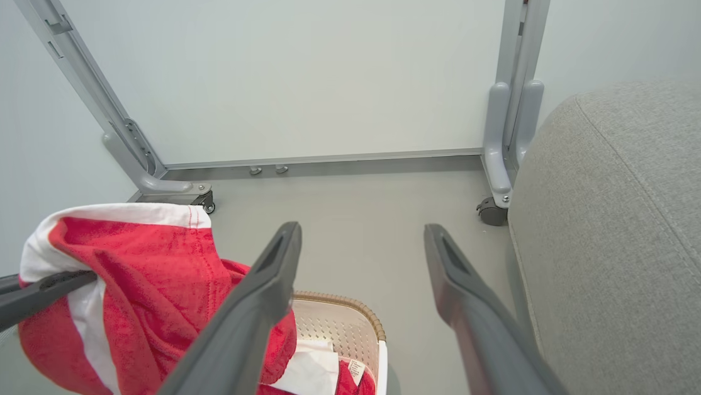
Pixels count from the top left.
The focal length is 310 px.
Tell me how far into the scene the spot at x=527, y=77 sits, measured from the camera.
24.8 inches.
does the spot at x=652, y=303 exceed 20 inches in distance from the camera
No.
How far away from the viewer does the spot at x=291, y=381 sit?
16.1 inches.
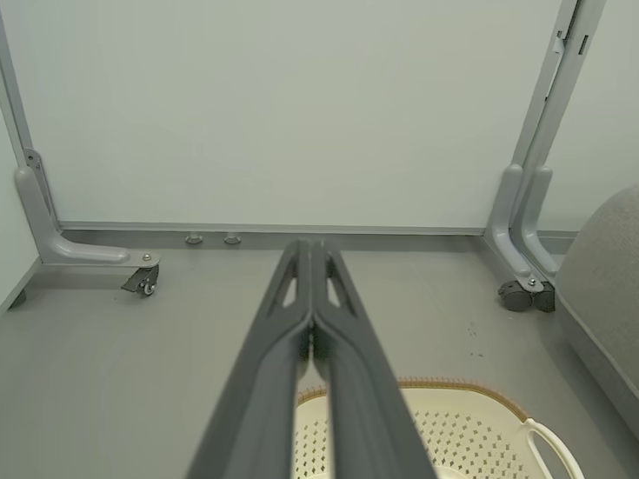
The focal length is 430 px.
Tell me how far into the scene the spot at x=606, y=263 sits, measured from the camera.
24.9 inches.
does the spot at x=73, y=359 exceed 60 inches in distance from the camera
No.
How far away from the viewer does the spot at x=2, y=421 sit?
22.5 inches.
